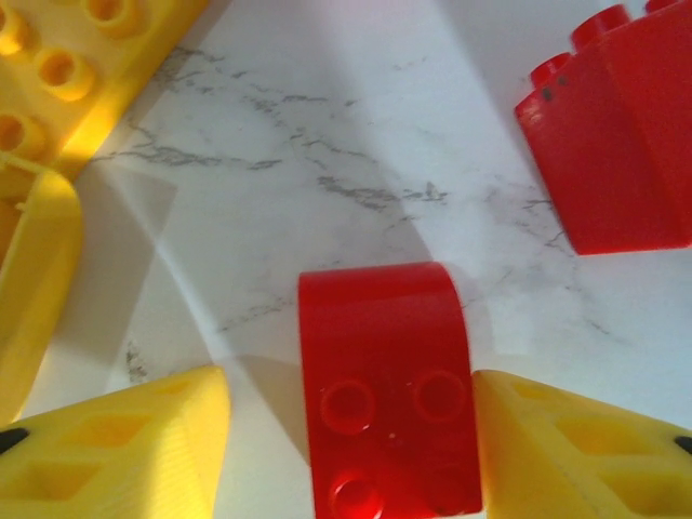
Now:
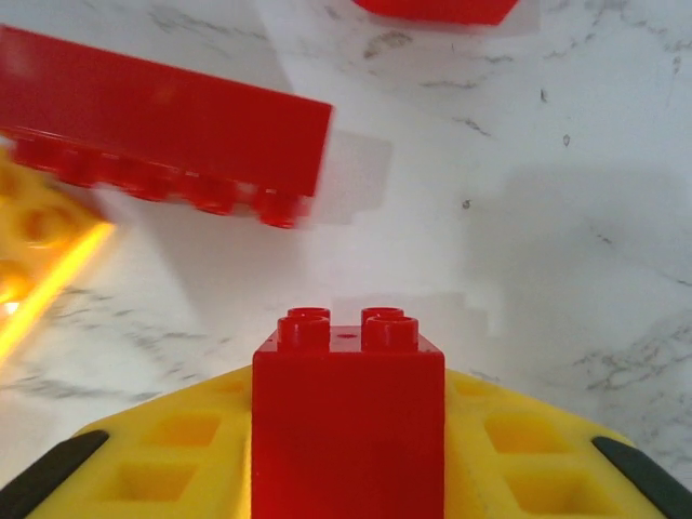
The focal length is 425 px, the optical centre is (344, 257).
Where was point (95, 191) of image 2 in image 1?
out of view
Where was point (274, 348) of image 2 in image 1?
moved
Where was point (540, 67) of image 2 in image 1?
out of view
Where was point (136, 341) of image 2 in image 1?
[253, 104]
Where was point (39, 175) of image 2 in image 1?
out of view
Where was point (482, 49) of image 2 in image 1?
out of view
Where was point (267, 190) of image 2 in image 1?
moved
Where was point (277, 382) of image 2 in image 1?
moved
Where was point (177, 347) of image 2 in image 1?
[297, 111]
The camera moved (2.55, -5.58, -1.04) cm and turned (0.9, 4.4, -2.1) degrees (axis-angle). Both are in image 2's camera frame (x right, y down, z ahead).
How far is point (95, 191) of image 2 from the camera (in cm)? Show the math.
Same point in image 1: out of view, so can't triangulate
Depth by eye ≈ 10.6 cm
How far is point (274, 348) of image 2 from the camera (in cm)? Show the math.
Same point in image 1: it moved, so can't triangulate
Depth by eye ≈ 7.3 cm
